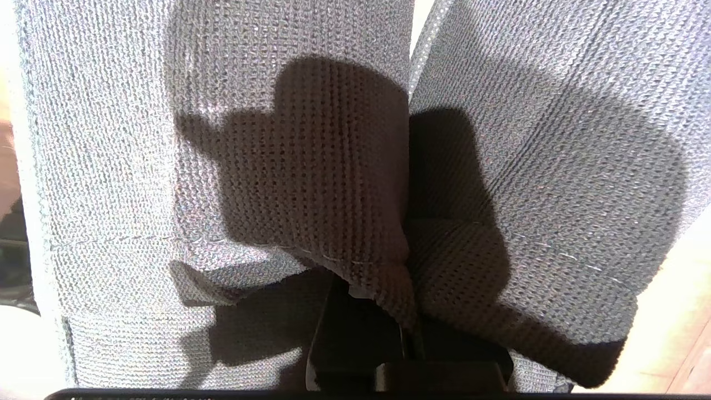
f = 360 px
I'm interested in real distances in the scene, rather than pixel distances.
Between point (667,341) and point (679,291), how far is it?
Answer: 8.6 cm
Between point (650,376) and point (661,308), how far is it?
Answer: 12.8 cm
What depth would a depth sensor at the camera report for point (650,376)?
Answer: 55.2 cm
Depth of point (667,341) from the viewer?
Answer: 53.0 cm
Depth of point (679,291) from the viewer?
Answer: 50.2 cm
